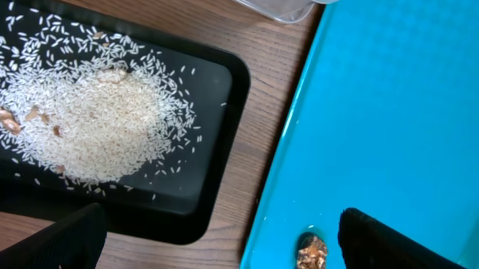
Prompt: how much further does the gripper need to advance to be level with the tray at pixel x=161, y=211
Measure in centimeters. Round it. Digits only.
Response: 14

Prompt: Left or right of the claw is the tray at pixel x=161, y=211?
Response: left

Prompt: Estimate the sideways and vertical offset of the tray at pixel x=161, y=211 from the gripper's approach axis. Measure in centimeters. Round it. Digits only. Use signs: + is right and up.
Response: [-7, -13]

